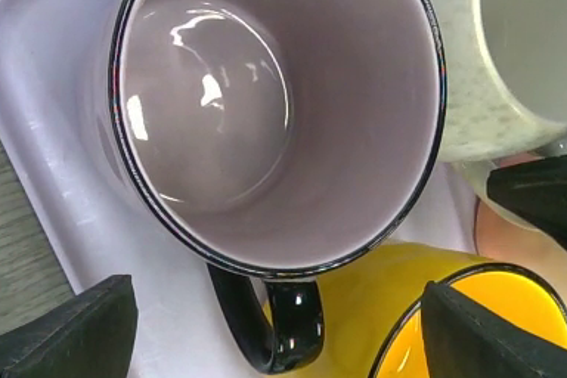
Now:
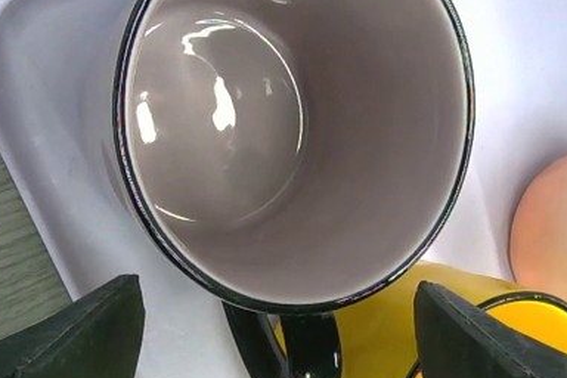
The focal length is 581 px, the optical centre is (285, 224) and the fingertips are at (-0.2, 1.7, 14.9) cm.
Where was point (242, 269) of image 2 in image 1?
[231, 239]
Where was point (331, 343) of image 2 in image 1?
[314, 309]
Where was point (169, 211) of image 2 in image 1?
[163, 194]
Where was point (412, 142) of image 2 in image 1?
[388, 119]
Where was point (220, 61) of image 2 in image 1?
[208, 51]
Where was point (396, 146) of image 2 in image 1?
[374, 124]
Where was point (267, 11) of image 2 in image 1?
[252, 0]
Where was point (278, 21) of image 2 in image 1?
[262, 10]
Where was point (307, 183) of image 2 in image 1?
[294, 165]
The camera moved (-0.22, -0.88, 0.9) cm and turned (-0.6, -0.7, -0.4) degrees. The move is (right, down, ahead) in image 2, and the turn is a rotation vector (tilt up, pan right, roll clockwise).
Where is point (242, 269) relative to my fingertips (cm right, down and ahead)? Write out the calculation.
In image 1: (231, 239)
Lens distortion: small
Without the rotation = (231, 239) rotated by (0.6, 0.7, 0.4) degrees = (238, 233)
Shift in y = 233 − 269 = -36 px
Pixels from centre = 233 − 224 = 9 px
Depth = (focal length × move down − pixels from centre × move ahead) / shift = (581 × (-0.88) − 9 × 0.9) / (-36) = (-511.28 − 8.1) / (-36) = -519.38 / (-36) = 14.4 cm
Right of the camera = (x − centre x) × depth / focal length = (242 − 285) × 14.4 / 581 = -1.1 cm
Down from the camera = (y − centre y) × depth / focal length = (269 − 224) × 14.4 / 581 = 1.1 cm
Offset = (right, down, depth) − fingertips = (-1.1, 1.1, 14.4) − (-0.2, 1.7, 14.9) = (-0.9, -0.6, -0.5) cm
Between the fingers? yes
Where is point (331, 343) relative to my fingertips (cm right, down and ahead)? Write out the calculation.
In image 1: (314, 309)
Lens distortion: small
Without the rotation = (314, 309) rotated by (0.6, 0.7, 0.4) degrees = (320, 303)
Shift in y = 303 − 343 = -40 px
Pixels from centre = 303 − 224 = 79 px
Depth = (focal length × move down − pixels from centre × move ahead) / shift = (581 × (-0.88) − 79 × 0.9) / (-40) = (-511.28 − 71.1) / (-40) = -582.38 / (-40) = 14.6 cm
Right of the camera = (x − centre x) × depth / focal length = (331 − 285) × 14.6 / 581 = 1.2 cm
Down from the camera = (y − centre y) × depth / focal length = (343 − 224) × 14.6 / 581 = 3.0 cm
Offset = (right, down, depth) − fingertips = (1.2, 3.0, 14.6) − (-0.2, 1.7, 14.9) = (1.4, 1.3, -0.3) cm
Between the fingers? yes
